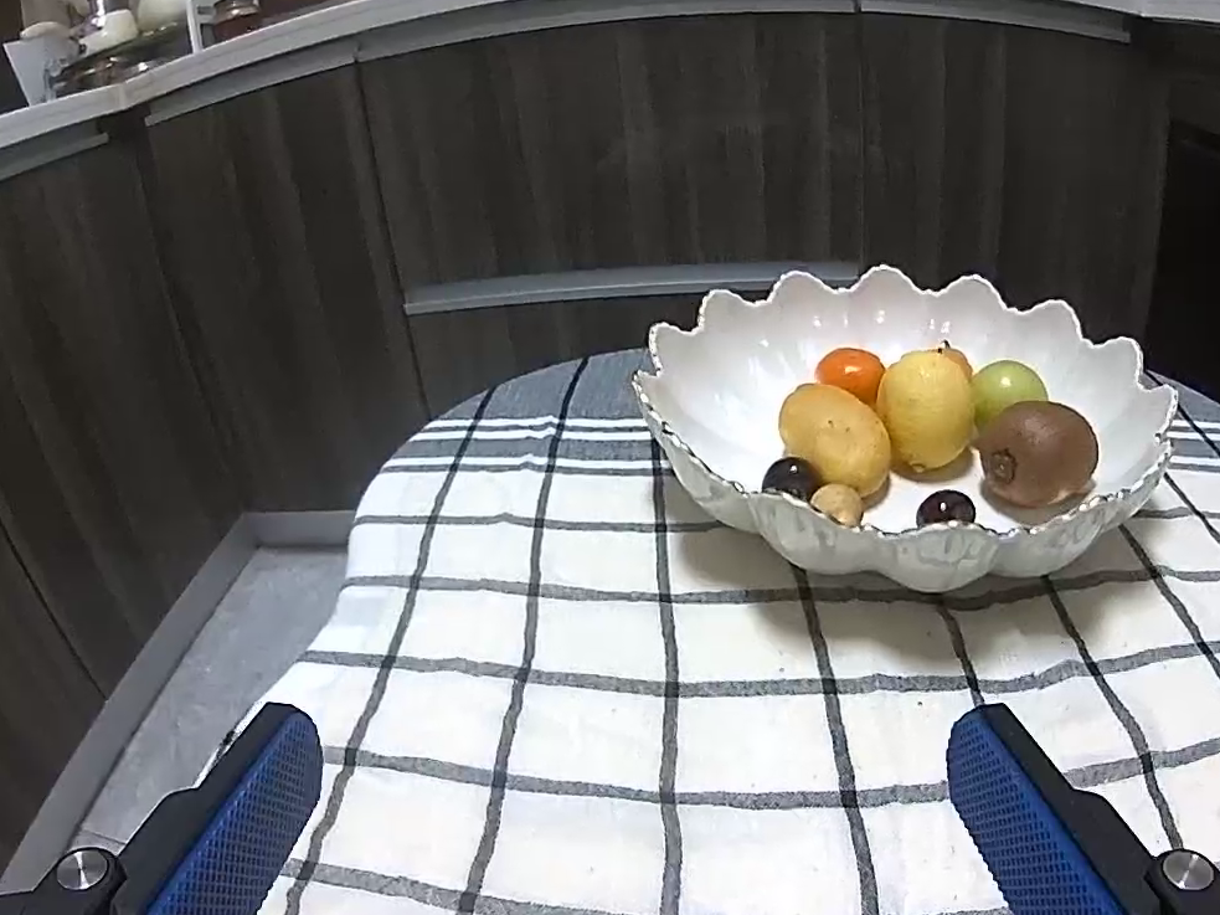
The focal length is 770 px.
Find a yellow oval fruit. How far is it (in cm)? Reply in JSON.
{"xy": [833, 435], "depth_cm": 36.9}
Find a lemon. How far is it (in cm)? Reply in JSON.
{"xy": [926, 410], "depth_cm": 36.2}
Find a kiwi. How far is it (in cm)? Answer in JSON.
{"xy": [1038, 453], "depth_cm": 32.6}
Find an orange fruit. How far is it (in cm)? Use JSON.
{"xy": [852, 366], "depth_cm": 42.4}
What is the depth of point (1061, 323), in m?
0.41
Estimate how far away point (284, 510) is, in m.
1.16
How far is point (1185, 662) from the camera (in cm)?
26.1
